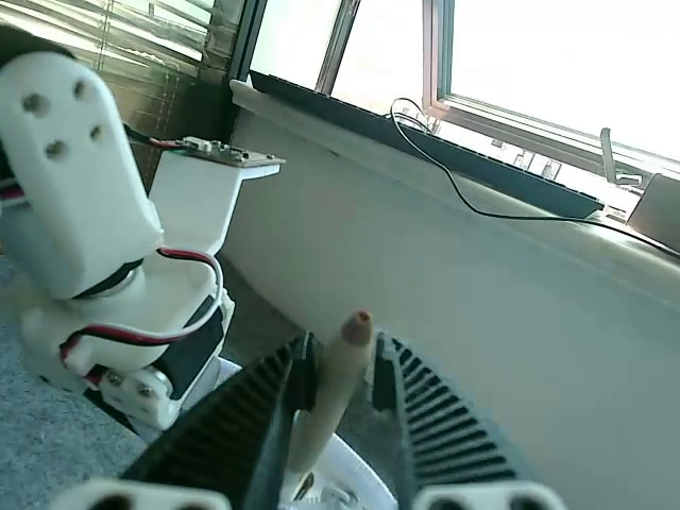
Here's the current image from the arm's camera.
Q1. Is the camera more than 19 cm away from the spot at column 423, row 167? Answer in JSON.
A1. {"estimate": true}

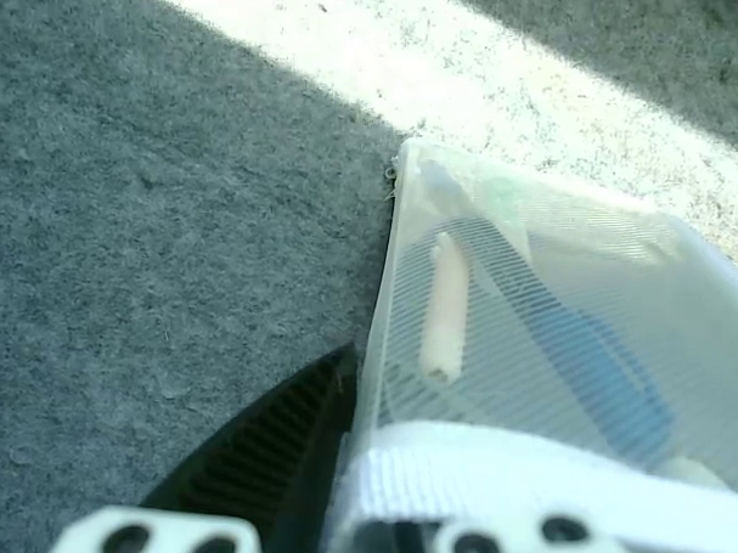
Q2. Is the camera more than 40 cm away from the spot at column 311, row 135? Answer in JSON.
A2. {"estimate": false}

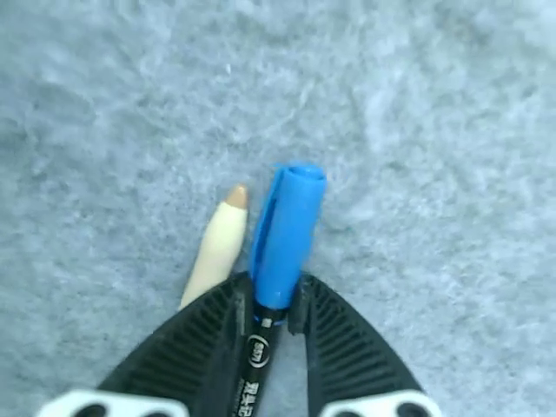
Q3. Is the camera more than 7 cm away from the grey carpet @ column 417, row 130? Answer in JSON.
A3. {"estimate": true}

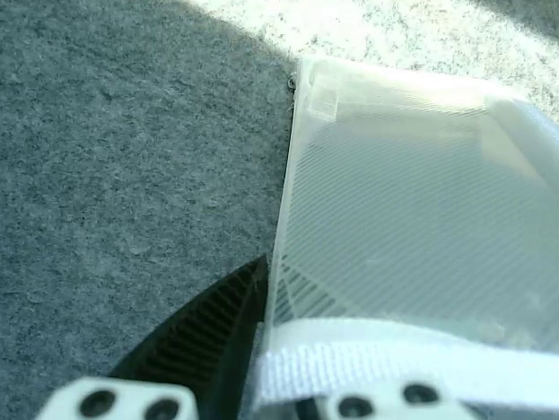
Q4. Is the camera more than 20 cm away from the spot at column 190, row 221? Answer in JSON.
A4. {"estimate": true}

